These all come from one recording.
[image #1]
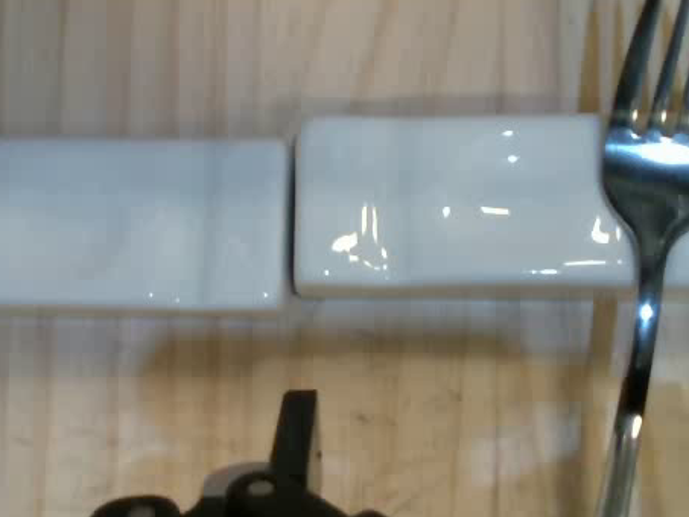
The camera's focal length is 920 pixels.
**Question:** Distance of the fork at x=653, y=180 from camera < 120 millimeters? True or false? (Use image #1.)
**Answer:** false

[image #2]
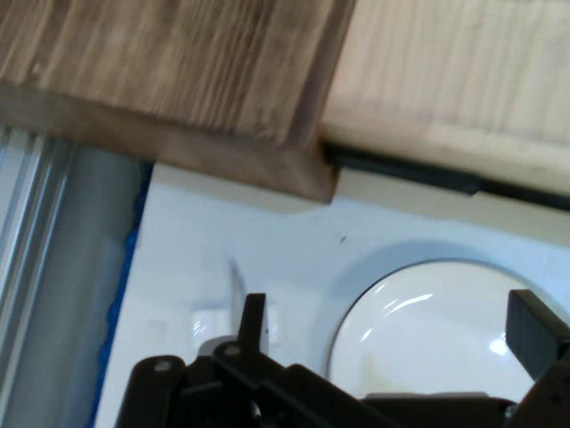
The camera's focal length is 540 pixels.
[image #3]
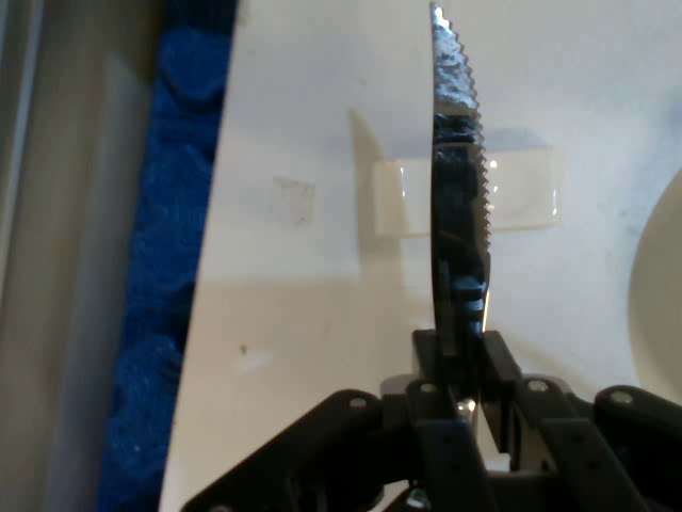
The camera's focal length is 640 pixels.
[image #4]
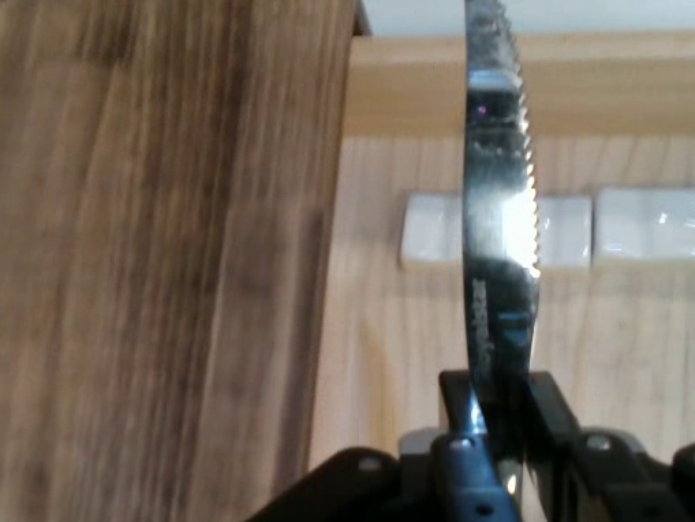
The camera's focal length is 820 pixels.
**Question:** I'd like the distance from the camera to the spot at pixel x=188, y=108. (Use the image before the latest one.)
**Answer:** Its depth is about 525 millimeters.

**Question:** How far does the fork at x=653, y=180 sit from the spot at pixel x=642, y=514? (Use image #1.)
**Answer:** I get 82 millimeters.

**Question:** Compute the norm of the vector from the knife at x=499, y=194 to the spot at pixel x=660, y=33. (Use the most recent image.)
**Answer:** Best guess: 281 millimeters.

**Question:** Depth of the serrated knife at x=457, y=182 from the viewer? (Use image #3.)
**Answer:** 168 millimeters from the camera.

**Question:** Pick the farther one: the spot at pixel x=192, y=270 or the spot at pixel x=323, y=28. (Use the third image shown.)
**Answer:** The spot at pixel x=192, y=270 lies farther out.

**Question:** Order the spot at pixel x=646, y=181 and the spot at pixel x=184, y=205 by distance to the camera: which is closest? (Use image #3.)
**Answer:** Going with the spot at pixel x=646, y=181.

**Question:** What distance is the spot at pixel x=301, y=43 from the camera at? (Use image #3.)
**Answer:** Maybe 286 millimeters.

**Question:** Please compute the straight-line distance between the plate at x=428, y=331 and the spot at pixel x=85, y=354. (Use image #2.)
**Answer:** It comes to 486 millimeters.

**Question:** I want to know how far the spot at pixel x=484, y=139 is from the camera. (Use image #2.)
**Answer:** About 338 millimeters from the camera.

